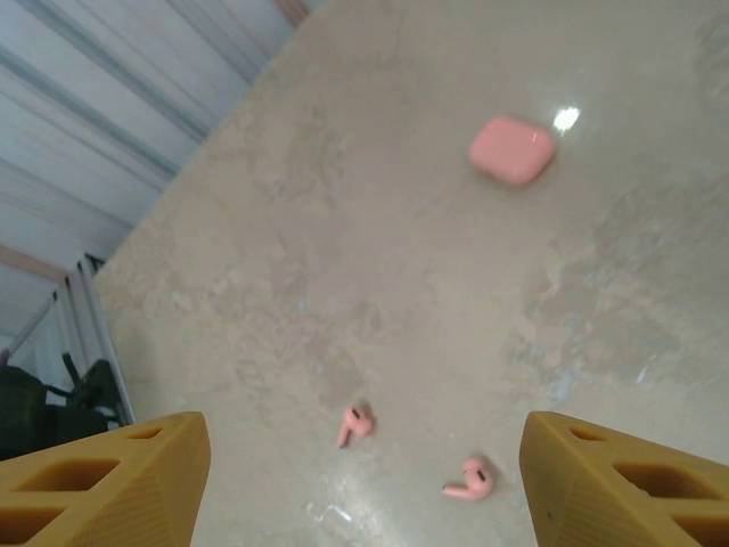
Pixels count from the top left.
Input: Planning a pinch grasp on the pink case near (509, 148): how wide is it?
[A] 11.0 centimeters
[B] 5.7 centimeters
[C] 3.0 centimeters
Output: B
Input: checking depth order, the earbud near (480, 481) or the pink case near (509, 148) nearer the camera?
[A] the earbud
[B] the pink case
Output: A
